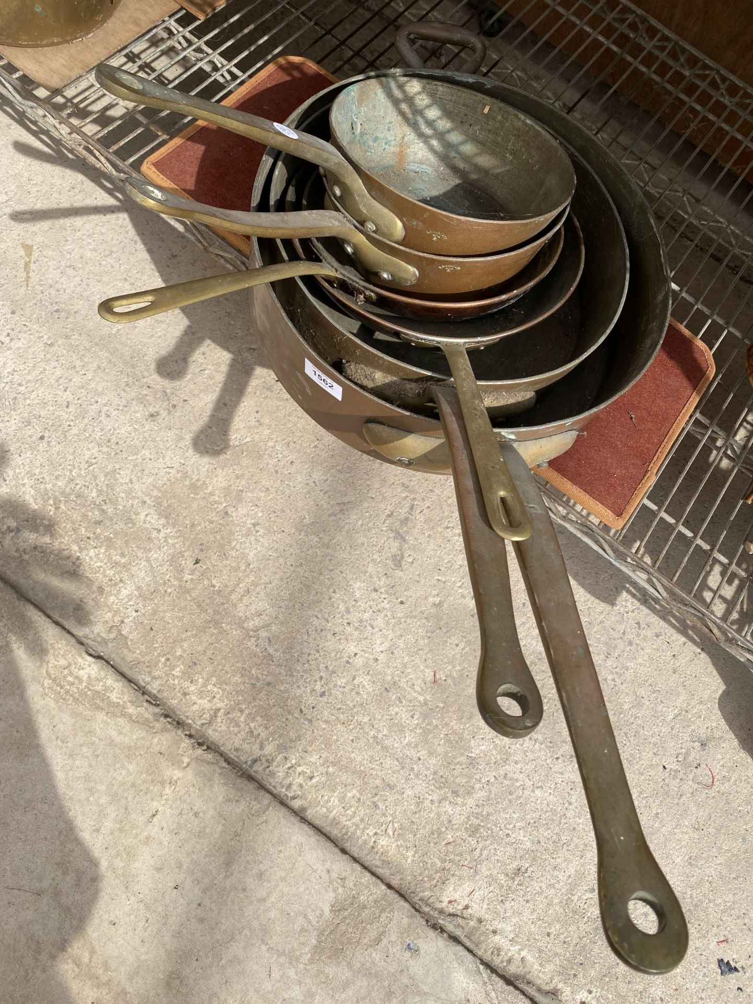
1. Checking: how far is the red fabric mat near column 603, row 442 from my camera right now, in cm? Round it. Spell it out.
ninety-one centimetres
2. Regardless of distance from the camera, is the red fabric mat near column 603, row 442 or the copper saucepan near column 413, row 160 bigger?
the red fabric mat
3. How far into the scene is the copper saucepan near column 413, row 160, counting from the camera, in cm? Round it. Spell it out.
eighty-nine centimetres
